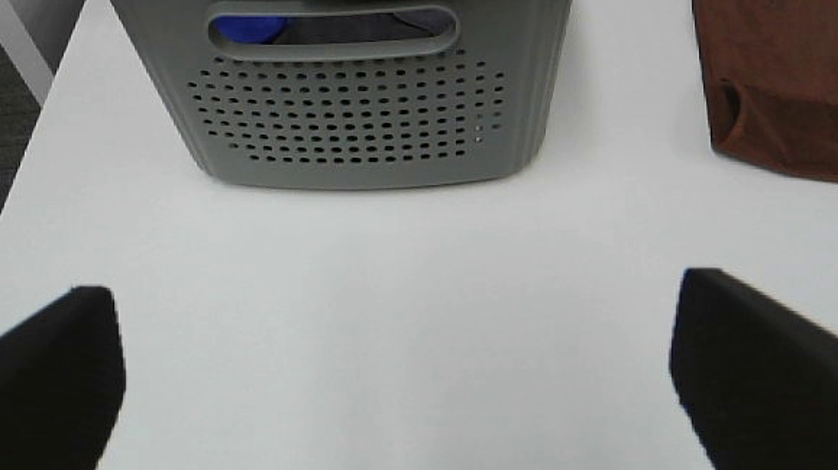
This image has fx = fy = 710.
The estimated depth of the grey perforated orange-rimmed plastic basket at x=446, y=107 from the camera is 38.8 cm.
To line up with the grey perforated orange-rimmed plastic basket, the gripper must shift right.
